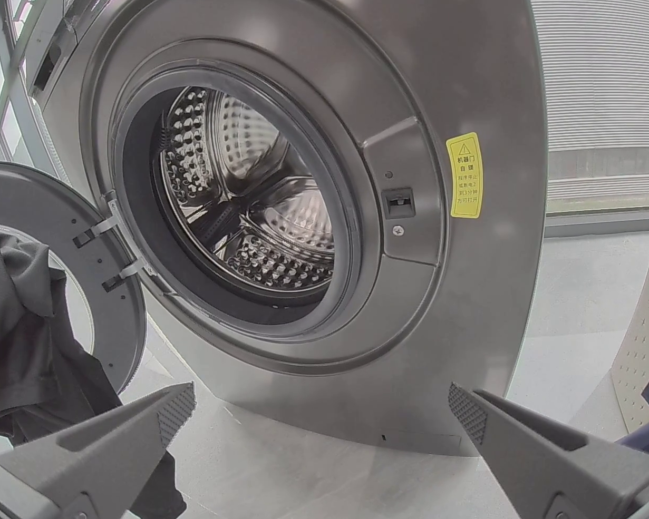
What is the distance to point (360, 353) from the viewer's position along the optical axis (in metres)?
0.301

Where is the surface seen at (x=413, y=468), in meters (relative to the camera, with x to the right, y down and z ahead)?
(0.157, 0.367, 0.400)

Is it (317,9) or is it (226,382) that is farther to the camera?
(226,382)

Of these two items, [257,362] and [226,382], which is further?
[226,382]

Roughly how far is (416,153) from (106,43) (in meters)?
0.319

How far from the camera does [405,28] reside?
0.120 m

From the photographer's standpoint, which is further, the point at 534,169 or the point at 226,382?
the point at 226,382

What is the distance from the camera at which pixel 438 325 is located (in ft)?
0.766

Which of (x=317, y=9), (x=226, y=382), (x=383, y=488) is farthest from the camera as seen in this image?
(x=226, y=382)

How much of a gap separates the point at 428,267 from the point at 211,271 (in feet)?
1.105

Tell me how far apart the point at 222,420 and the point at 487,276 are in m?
0.653

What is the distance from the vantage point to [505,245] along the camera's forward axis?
0.172 m

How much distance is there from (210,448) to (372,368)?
1.591 ft

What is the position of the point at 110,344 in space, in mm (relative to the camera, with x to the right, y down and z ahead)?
(-340, 141, 355)

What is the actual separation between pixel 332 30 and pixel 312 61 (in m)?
0.025

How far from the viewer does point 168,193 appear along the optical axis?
0.381 metres

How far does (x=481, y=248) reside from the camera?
180 millimetres

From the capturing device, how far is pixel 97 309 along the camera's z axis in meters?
0.333

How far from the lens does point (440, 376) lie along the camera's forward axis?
27.2cm

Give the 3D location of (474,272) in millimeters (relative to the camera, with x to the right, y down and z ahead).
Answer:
(113, 10, 192)

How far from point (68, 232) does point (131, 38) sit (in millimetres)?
270

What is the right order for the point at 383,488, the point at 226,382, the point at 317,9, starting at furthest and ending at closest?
the point at 226,382 → the point at 383,488 → the point at 317,9

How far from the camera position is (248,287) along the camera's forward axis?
0.420 meters
